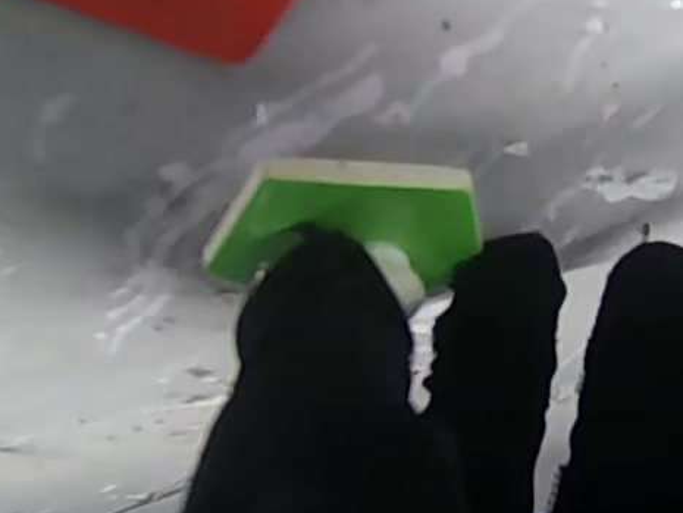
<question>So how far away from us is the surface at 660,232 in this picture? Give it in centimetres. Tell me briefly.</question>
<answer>Around 12.9 centimetres.</answer>
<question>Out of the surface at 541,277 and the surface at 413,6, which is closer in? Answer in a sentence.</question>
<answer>That's the surface at 413,6.</answer>
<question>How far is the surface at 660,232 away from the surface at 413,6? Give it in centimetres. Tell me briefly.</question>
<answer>About 6.6 centimetres.</answer>
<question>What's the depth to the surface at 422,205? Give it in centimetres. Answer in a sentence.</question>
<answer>It's 11.3 centimetres away.</answer>
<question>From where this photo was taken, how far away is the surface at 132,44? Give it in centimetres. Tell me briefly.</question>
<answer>Estimated at 9.2 centimetres.</answer>
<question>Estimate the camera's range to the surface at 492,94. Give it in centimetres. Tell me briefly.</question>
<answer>Somewhere near 9.9 centimetres.</answer>
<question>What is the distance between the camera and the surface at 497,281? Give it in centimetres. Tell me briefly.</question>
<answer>Approximately 12.1 centimetres.</answer>
